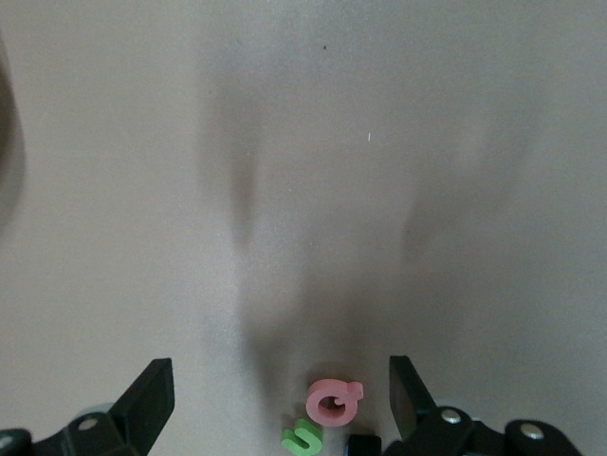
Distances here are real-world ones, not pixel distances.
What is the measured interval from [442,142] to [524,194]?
0.169 feet

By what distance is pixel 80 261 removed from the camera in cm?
22.0

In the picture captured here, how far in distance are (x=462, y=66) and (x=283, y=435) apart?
0.25m

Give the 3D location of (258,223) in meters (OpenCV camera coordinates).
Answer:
(-0.026, -0.003, 0.203)

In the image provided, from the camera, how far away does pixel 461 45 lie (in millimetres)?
164

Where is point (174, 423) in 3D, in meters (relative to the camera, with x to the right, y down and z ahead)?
(-0.096, 0.141, 0.265)

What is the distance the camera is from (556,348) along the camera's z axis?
0.22m

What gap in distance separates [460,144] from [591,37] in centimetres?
6.7

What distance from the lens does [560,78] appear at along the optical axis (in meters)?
0.17

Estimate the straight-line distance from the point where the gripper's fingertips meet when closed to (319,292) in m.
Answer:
0.06

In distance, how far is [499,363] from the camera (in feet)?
0.74

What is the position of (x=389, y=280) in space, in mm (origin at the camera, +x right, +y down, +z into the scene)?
(48, 29, 209)

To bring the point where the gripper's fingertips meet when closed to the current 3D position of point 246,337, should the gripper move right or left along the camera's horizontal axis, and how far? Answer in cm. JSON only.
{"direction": "left", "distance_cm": 2.7}

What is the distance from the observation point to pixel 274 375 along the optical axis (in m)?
0.24

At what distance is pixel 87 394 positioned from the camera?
26.1cm

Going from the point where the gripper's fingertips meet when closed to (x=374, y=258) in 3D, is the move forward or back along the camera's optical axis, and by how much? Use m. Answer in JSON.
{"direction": "forward", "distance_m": 0.041}

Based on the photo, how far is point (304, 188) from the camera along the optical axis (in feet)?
0.64

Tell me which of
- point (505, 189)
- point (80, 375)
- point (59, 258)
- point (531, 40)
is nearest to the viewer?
point (531, 40)

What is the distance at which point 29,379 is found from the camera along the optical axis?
0.851 ft

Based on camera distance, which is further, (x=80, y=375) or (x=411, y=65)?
(x=80, y=375)

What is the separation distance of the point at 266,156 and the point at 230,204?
33 millimetres

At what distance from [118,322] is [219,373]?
74 mm

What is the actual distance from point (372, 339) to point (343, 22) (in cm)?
17.3

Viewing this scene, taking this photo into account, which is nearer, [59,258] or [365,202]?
[365,202]

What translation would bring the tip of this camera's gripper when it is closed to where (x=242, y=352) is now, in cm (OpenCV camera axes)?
(-3.0, 2.0, 7.3)

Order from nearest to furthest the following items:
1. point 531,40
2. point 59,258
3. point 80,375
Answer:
point 531,40
point 59,258
point 80,375
